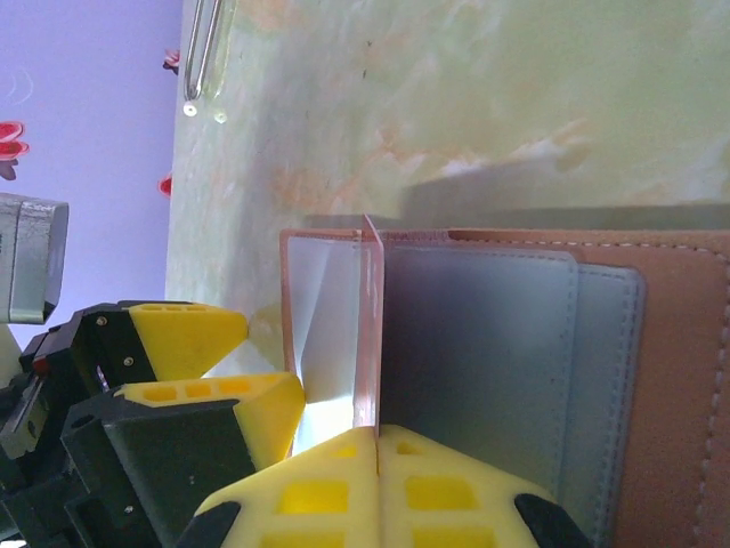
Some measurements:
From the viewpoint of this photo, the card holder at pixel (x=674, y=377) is 65 millimetres away.
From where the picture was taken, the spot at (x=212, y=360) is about 254 millimetres away.
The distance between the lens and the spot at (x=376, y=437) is 84 millimetres.
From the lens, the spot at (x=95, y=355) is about 224 millimetres away.
